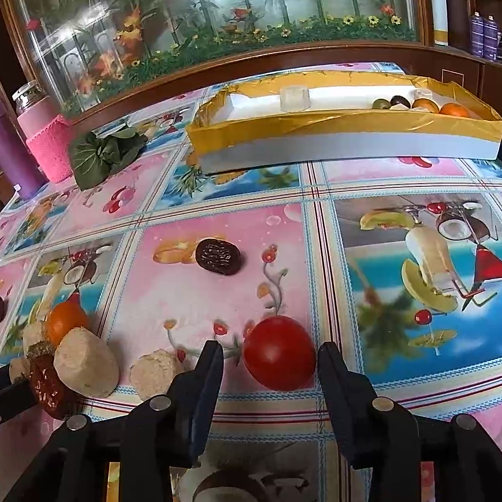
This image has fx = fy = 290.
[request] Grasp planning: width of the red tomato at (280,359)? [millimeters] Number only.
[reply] 30
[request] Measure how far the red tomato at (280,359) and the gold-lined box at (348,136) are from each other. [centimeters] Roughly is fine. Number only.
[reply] 18
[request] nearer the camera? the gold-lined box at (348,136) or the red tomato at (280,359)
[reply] red tomato
